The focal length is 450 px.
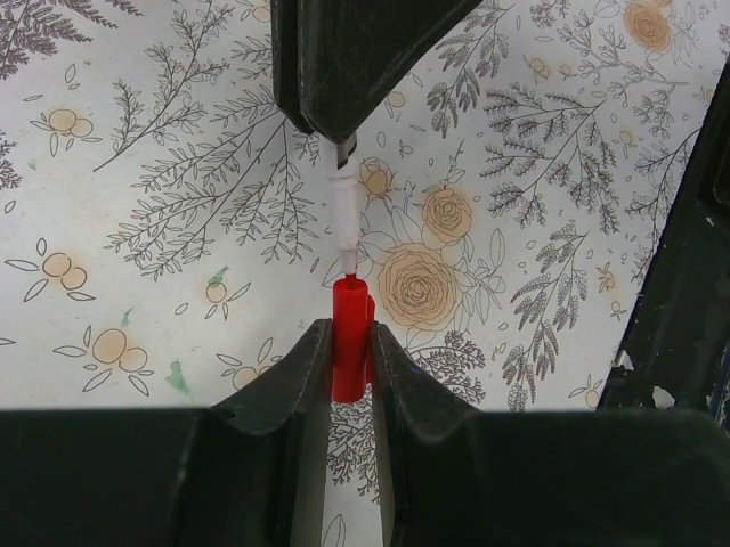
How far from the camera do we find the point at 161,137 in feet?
0.620

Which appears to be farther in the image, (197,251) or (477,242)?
(477,242)

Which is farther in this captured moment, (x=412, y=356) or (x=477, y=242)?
(x=477, y=242)

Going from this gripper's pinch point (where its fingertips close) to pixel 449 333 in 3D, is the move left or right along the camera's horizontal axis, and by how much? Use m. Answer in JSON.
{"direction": "right", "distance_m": 0.044}

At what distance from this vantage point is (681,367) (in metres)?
0.239

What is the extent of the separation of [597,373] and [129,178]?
234 millimetres

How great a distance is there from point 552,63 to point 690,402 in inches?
8.13

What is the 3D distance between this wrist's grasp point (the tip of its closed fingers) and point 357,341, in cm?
1.1

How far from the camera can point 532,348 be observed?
0.705 ft

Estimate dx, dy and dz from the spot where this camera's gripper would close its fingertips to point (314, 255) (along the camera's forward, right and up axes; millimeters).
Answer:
(46, -17, 28)

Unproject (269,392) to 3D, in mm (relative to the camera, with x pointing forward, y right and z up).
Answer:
(85, -16, -22)

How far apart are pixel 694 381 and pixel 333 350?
0.710ft

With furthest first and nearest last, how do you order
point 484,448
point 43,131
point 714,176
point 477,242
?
point 714,176, point 477,242, point 43,131, point 484,448

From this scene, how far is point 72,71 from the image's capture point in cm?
18.5

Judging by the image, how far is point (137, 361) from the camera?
166 millimetres

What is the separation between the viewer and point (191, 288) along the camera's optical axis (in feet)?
0.583

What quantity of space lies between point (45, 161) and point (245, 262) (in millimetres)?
87

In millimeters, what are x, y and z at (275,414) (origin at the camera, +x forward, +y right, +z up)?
(74, -13, -22)

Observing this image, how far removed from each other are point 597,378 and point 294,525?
0.200 metres

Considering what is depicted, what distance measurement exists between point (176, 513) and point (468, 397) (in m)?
0.185

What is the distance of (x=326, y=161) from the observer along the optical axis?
4.60 inches

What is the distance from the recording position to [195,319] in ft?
0.576

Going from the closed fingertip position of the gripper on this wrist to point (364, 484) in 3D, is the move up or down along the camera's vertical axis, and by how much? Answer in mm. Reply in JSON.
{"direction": "down", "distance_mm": 65}

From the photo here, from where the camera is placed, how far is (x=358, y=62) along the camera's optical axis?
97 mm

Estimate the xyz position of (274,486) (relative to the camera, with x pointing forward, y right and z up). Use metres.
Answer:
(0.054, -0.010, -0.026)

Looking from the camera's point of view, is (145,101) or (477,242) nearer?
(145,101)

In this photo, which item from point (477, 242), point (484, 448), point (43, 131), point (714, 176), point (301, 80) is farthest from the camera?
point (714, 176)
